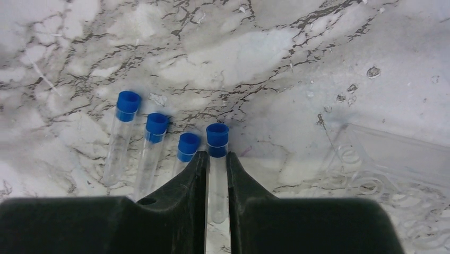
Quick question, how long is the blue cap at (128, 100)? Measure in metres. around 0.020 m
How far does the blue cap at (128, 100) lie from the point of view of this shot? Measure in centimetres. Its depth is about 13.9 cm.
